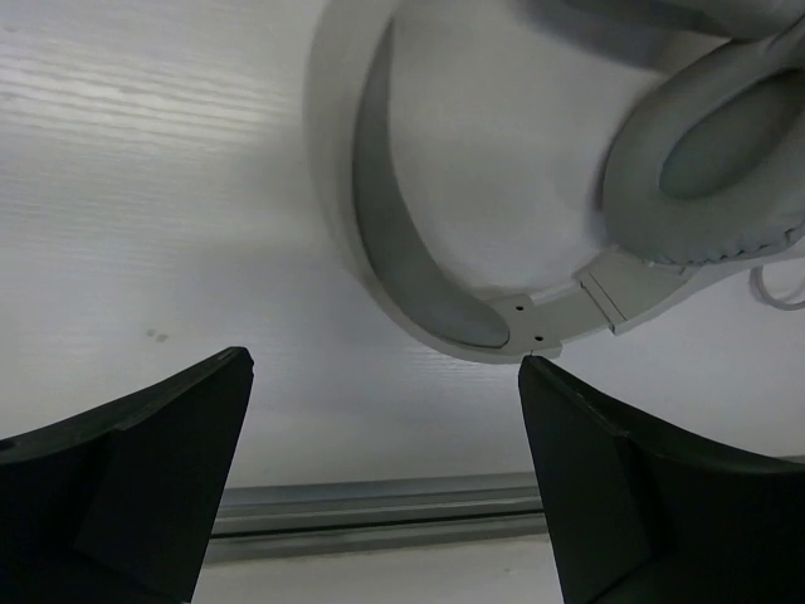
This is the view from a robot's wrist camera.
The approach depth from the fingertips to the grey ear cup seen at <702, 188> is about 3.4 inches.
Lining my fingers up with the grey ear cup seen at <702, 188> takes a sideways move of 5.1 inches to the right.
